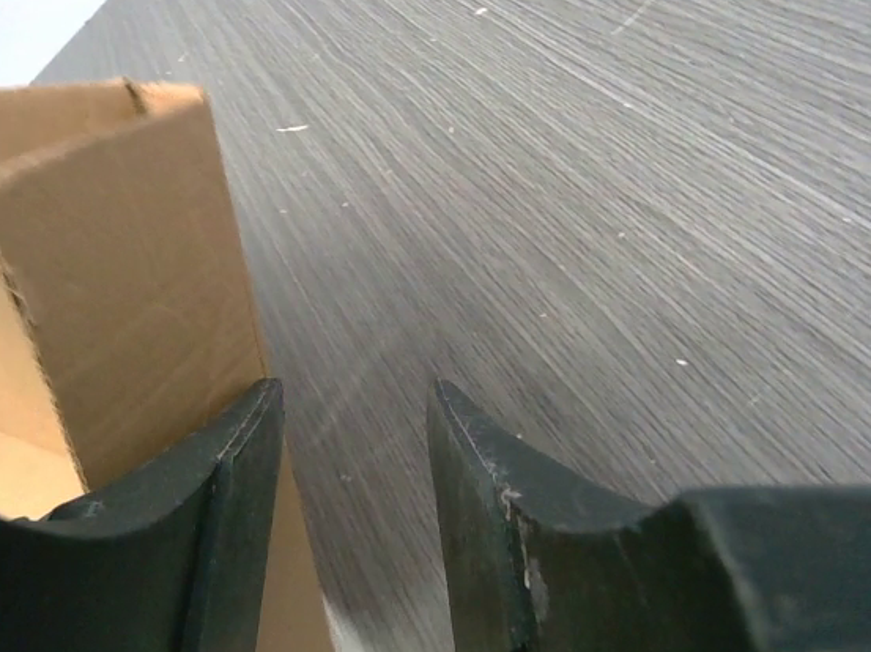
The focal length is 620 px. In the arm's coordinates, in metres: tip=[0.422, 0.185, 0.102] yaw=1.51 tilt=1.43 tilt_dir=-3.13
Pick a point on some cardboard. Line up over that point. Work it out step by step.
Cardboard: at (57, 274)
Spot straight below the gripper: (476, 482)
Offset right in the image ≈ -0.016 m
Offset up in the image ≈ -0.005 m, ignoring height (the point only appears above the landing spot because of the viewpoint)
Image right, in the arm's axes = (cos(yaw), sin(yaw)) = (cos(1.51), sin(1.51)) = (0.061, 0.998)
Image up, in the arm's axes = (-sin(yaw), cos(yaw)) = (-0.998, 0.061)
Move = offset right · image right + offset up · image up = -0.016 · (0.061, 0.998) + (-0.005) · (-0.998, 0.061) = (0.004, -0.016) m
New position = tip + move = (0.422, 0.185) + (0.004, -0.016) = (0.426, 0.169) m
Length of the move = √(0.004² + (-0.016)²) = 0.016 m
Lined up before the move (within 0.02 m)? 0.016 < 0.02, so yes
